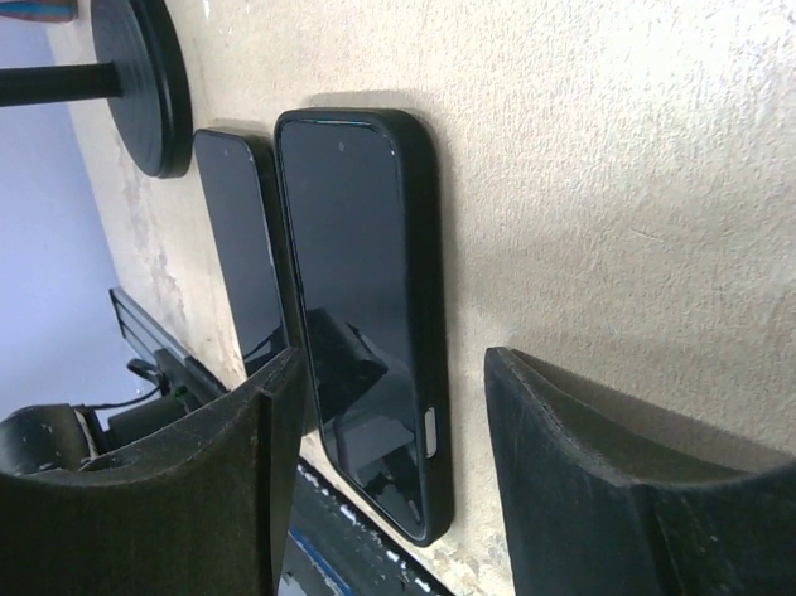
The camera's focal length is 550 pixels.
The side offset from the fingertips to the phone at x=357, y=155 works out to 1.1 cm left.
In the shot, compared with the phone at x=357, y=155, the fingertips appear lower.
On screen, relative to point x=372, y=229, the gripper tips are lower.
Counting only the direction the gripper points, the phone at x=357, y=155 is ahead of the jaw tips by 5.1 cm.
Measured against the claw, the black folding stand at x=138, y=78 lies left.
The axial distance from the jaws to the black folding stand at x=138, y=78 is 17.9 cm.
